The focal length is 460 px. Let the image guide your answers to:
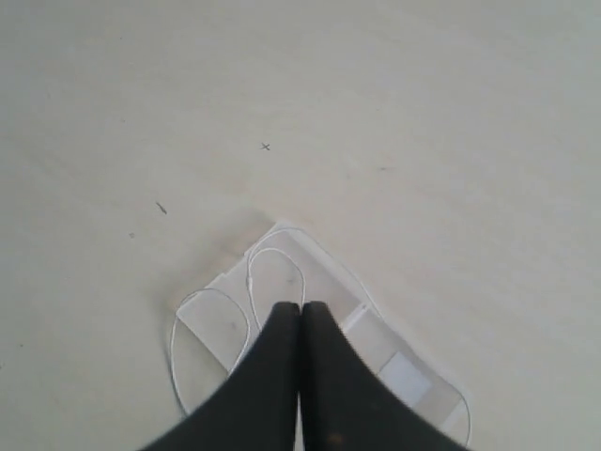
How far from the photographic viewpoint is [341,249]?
37.9 centimetres

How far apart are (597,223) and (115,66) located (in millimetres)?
463

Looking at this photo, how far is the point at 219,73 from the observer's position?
0.461 meters

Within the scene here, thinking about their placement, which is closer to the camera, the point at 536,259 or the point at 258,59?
the point at 536,259

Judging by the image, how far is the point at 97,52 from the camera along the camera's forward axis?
1.539 feet

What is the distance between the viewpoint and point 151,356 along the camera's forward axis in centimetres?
34.0

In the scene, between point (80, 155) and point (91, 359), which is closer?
point (91, 359)

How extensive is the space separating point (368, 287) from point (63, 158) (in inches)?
11.39

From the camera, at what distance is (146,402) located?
12.86 inches

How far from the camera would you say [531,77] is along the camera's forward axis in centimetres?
46.4

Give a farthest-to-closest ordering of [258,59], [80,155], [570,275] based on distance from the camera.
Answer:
1. [258,59]
2. [80,155]
3. [570,275]

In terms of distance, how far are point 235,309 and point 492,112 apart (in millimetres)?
302

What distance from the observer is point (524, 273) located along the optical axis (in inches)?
14.64

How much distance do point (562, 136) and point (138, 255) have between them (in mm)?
392

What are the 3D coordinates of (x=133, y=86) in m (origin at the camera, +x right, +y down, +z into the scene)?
(-0.160, -0.117, 0.451)

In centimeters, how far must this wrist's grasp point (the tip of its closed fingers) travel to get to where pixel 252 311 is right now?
24.2

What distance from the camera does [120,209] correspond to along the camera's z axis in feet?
1.290

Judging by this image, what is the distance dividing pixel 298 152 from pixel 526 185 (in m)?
0.203

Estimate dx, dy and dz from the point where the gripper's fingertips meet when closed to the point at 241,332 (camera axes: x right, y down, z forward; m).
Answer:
(-0.043, 0.061, 0.228)

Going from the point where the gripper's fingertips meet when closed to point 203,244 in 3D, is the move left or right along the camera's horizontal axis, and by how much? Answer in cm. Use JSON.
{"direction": "left", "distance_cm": 7.8}

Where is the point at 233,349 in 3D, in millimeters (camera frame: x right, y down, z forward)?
(-49, 104, 343)

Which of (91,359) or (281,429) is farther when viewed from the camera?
(91,359)

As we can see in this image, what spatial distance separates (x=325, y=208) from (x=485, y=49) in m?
0.250

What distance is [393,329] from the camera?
1.149ft

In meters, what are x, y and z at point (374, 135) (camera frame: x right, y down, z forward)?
(0.070, -0.067, 0.430)

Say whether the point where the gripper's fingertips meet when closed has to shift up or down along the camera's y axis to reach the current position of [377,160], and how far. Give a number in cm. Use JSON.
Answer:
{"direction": "up", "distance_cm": 7.5}

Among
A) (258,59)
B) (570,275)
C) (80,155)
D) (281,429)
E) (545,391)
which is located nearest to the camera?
(281,429)
